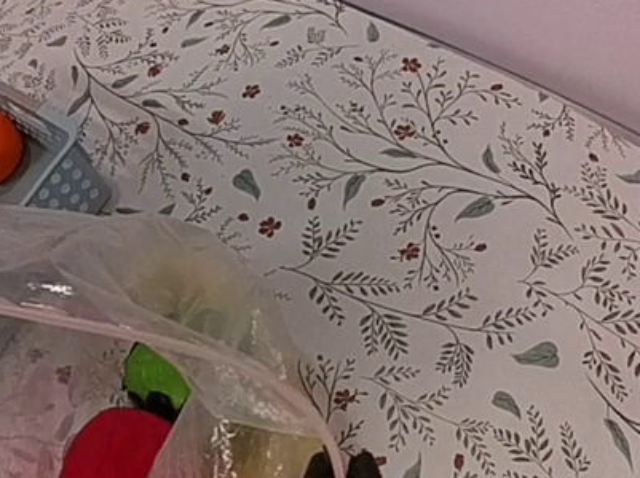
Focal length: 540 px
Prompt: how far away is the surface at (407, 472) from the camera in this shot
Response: Measured from the camera, the surface at (407, 472) is 31.9 cm away.

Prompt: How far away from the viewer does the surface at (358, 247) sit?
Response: The surface at (358, 247) sits 39.3 cm from the camera.

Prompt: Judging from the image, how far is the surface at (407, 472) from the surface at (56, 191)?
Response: The real-world distance between the surface at (407, 472) and the surface at (56, 191) is approximately 32.1 cm.

